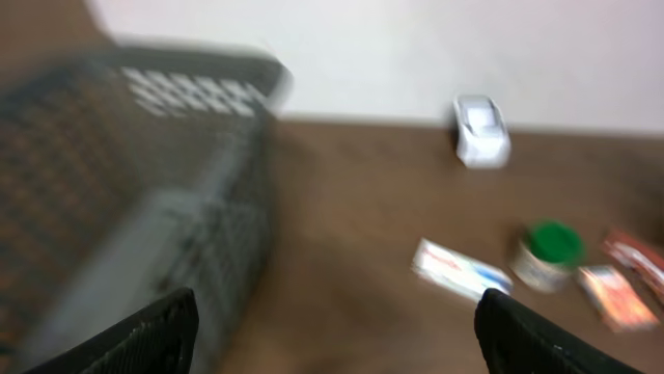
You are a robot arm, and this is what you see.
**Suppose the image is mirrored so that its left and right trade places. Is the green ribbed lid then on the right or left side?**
Left.

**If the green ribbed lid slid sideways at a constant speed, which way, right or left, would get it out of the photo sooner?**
Right.

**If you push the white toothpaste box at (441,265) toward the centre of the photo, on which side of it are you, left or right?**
Right.

